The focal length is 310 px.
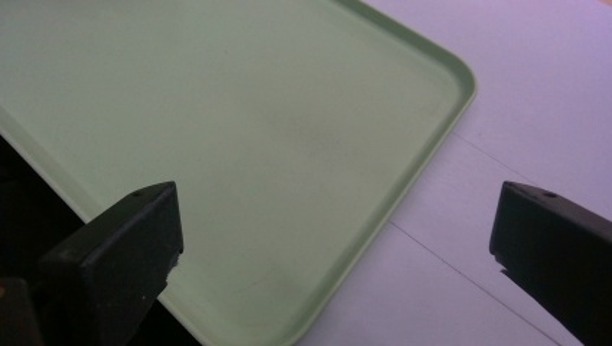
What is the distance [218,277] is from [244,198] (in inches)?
1.93

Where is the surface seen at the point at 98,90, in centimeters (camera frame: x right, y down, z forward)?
(-14.5, -5.9, 21.9)

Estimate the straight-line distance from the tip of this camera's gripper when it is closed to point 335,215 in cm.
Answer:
8.7

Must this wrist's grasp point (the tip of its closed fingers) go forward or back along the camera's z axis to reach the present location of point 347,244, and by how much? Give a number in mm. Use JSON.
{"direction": "forward", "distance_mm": 76}

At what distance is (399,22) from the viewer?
0.875ft

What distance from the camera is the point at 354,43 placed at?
0.878 ft

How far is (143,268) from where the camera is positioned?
0.07m

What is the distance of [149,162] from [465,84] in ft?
0.80

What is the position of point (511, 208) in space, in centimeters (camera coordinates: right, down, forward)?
(5.8, 1.0, 8.7)

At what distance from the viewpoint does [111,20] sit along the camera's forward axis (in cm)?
25.4

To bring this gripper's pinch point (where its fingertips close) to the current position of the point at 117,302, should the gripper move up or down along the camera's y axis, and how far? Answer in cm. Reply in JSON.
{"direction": "down", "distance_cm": 1.7}

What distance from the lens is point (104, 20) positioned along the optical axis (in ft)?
0.83

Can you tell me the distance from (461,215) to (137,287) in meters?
0.19

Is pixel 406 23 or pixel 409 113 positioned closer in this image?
pixel 409 113

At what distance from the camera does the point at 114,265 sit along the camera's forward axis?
0.06 m

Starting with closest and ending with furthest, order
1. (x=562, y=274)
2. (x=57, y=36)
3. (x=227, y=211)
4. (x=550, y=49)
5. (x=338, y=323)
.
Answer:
(x=562, y=274) → (x=338, y=323) → (x=227, y=211) → (x=57, y=36) → (x=550, y=49)

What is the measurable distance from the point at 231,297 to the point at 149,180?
0.09 meters

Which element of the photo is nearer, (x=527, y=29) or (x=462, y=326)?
(x=462, y=326)

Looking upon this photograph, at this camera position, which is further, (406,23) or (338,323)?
(406,23)

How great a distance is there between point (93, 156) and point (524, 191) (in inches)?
8.75

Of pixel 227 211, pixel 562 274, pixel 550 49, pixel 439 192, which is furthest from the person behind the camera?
pixel 550 49

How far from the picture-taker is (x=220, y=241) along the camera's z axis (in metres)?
0.18

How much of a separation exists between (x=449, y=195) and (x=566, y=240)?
144mm

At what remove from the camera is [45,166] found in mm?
187

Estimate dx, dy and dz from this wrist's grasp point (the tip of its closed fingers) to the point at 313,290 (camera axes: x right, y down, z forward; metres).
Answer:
(-0.004, 0.057, 0.062)

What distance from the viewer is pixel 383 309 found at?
173 mm

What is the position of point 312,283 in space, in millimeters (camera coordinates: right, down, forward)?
(4, 62, 177)
